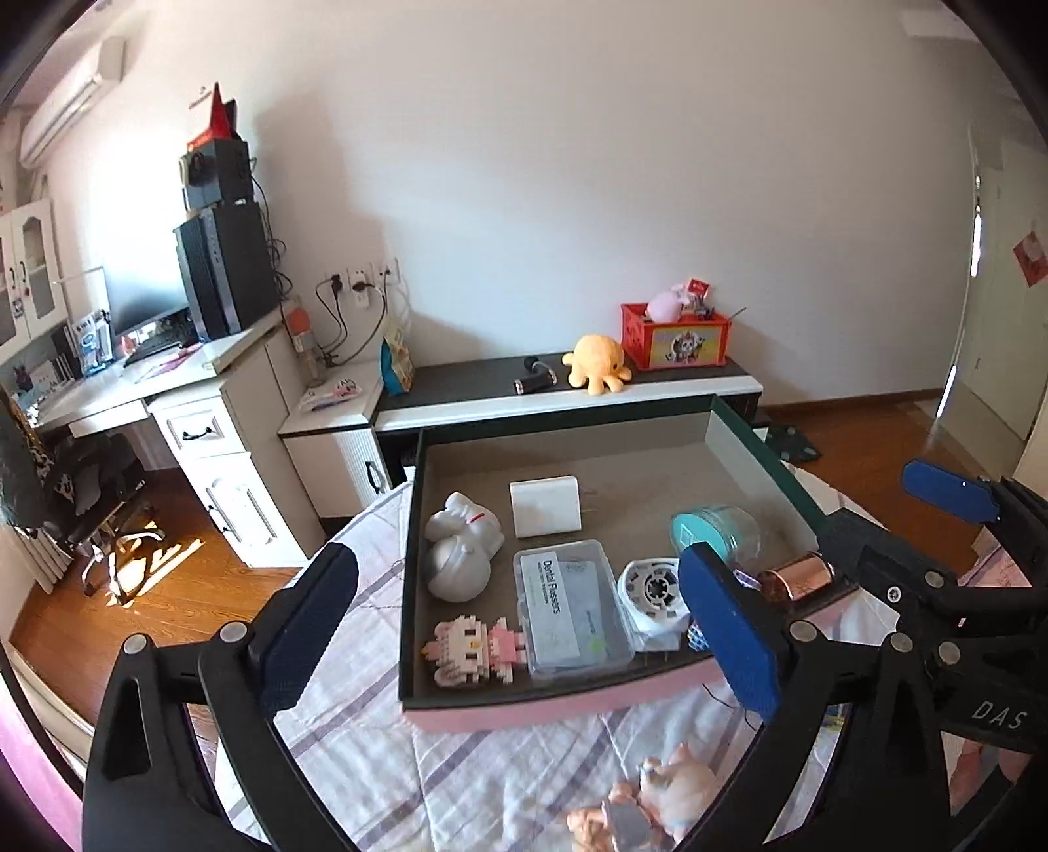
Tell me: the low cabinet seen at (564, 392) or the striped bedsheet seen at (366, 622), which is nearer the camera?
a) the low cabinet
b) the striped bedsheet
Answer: b)
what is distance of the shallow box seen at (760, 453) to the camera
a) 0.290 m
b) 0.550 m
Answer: a)
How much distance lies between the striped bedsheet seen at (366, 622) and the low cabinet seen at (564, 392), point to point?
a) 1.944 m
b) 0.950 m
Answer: b)
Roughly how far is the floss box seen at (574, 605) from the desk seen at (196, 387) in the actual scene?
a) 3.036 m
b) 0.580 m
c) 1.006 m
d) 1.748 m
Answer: c)
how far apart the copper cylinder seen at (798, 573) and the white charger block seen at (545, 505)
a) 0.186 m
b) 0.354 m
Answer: a)
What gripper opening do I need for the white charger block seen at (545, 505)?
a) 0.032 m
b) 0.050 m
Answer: b)
